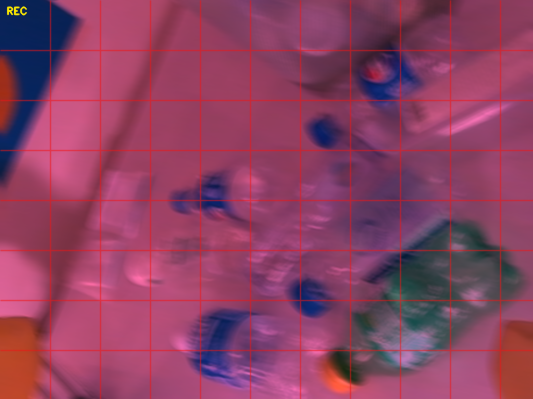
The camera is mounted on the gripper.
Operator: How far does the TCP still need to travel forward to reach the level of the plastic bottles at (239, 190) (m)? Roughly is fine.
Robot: About 0.34 metres
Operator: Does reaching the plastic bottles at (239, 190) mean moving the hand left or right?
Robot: Left
